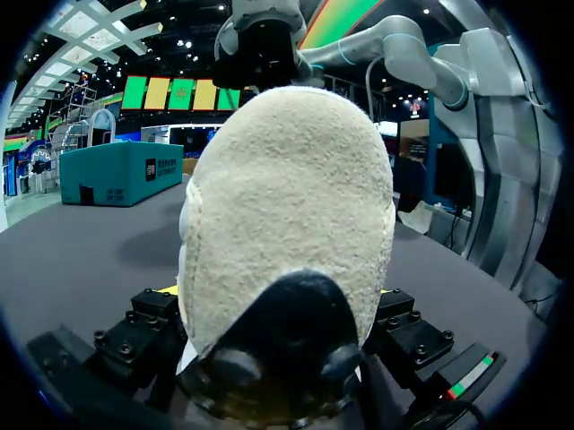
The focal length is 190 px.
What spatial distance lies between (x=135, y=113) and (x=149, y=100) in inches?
19.32

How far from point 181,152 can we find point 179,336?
67.9cm

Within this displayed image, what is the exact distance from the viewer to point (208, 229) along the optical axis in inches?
1.92

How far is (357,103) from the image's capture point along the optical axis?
220.4 cm

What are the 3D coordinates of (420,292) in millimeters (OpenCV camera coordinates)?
(141, 79, 141)

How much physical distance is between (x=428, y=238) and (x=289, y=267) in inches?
15.10

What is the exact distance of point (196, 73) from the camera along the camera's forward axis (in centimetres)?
351.9

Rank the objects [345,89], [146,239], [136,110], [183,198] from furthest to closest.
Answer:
[136,110], [345,89], [183,198], [146,239]

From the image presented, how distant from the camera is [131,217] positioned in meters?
0.262

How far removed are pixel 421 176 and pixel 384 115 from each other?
4.254 ft

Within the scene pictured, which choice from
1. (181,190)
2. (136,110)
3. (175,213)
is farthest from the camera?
(136,110)

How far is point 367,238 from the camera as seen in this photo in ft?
0.165

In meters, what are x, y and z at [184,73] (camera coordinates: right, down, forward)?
(-2.483, -3.646, 3.392)

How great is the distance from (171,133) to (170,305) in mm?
4974

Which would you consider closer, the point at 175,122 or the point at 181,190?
the point at 181,190

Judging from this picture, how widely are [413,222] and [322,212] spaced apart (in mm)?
2199

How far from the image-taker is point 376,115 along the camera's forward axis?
2.270 metres

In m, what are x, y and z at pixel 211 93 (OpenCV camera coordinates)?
(-1.729, -3.007, 3.797)

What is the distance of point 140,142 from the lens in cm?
31.5

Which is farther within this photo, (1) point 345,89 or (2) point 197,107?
(2) point 197,107

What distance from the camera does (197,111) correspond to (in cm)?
386.2

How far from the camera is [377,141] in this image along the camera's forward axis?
0.172 feet

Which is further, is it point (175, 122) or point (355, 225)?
point (175, 122)
